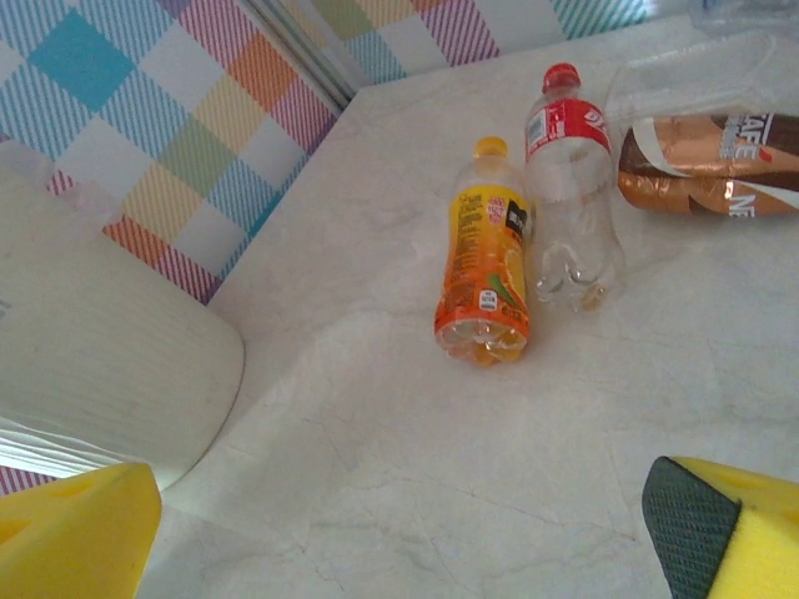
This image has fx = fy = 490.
Suppose the image is mirrored top-to-bottom; is the orange bottle near (486, 267) then positioned higher in it than the brown-label bottle near (712, 164)?
yes
If pixels are streamed from the bottom row upward, does the brown-label bottle near (712, 164) arrive before the orange bottle near (486, 267)?
no
With image x growing to the right, if the target is the orange bottle near (486, 267) and the gripper is at the brown-label bottle near (712, 164), is the error (target x minus gripper x) positive or negative?
negative
Does a tool sliding straight from the red-label bottle near (568, 187) to the brown-label bottle near (712, 164) move toward the image's right edge?
yes
